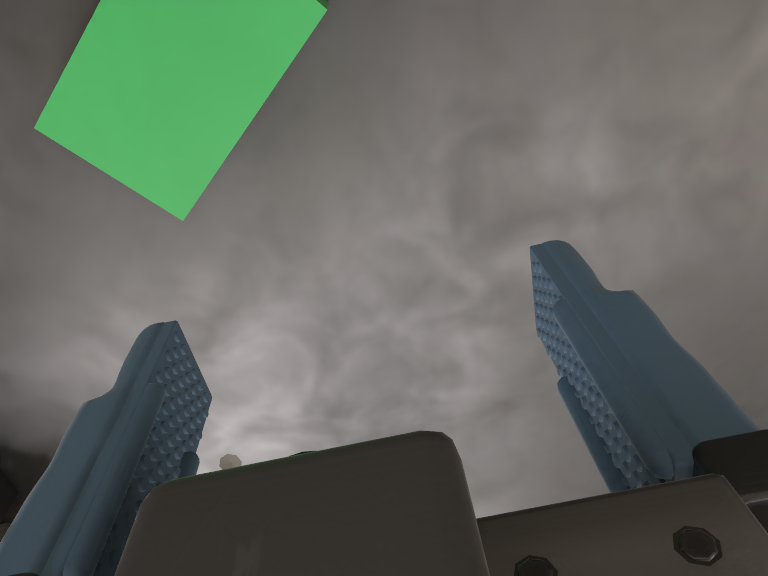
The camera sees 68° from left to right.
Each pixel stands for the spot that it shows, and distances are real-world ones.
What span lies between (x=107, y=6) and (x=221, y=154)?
79 millimetres

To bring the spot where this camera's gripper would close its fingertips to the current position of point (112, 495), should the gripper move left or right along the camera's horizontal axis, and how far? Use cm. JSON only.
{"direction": "left", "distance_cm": 4.3}

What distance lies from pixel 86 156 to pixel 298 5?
0.129m

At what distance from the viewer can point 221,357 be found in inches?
16.15

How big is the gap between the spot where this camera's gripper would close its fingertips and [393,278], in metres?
0.231

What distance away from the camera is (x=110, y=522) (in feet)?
0.327

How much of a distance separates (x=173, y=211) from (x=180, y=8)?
0.323 feet

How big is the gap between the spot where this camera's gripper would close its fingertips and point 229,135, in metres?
0.169

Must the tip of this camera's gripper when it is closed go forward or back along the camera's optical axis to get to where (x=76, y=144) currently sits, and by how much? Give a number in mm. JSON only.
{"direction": "forward", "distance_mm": 124}

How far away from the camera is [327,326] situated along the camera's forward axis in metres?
0.403

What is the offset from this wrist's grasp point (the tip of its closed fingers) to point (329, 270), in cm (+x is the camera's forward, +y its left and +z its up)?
(22.4, 3.0, 2.2)

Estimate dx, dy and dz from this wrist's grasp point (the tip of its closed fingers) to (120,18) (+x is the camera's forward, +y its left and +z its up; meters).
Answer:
(0.098, 0.112, 0.131)

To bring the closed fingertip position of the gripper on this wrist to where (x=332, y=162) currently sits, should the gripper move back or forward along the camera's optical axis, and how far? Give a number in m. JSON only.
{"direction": "forward", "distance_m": 0.188}

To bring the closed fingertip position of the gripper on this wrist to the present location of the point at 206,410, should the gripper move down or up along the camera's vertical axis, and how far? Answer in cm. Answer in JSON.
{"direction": "down", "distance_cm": 2.4}

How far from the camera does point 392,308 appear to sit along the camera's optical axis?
0.400 metres

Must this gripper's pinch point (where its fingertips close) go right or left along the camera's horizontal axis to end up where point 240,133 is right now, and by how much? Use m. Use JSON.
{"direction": "left", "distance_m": 0.065}

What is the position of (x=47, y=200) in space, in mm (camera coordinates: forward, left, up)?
(345, 203, 53)

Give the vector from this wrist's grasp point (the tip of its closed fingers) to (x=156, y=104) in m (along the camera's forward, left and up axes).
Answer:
(0.117, 0.103, 0.099)

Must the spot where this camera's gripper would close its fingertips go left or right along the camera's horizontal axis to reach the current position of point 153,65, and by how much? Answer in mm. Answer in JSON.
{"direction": "left", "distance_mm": 101}

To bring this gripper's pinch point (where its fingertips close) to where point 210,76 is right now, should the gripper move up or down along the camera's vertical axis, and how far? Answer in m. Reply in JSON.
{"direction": "up", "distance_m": 0.110}
